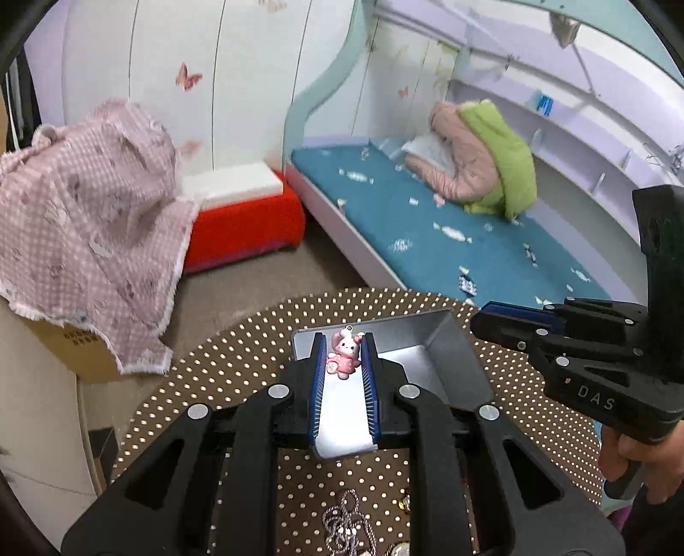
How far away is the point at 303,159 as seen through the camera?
1.20 meters

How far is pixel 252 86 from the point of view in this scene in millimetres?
929

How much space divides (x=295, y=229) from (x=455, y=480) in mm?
1266

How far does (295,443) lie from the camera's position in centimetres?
6.5

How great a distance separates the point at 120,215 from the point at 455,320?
0.81 meters

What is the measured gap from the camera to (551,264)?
989 millimetres

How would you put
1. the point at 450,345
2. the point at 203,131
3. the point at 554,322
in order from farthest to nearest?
the point at 203,131 > the point at 450,345 > the point at 554,322

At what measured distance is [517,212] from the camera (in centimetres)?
110.7

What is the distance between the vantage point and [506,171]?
0.97 meters

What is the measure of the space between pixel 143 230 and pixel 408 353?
3.147 feet

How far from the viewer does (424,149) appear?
3.967 feet

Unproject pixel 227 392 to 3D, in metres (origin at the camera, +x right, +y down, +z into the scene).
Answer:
(-0.102, 0.102, 0.203)

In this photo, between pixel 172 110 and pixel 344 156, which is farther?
pixel 344 156

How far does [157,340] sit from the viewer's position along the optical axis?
2.142ft

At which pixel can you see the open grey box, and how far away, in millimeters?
[421, 342], 254 millimeters

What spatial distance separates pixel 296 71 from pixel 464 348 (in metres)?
1.34

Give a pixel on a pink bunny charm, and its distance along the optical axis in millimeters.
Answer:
(344, 353), 122 millimeters

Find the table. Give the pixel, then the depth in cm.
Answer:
[239,364], 22.4 cm

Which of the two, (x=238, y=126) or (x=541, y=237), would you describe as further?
(x=541, y=237)

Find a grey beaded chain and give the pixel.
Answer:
(342, 522)

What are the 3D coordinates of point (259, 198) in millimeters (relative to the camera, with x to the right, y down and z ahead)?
(-352, -341, 1057)
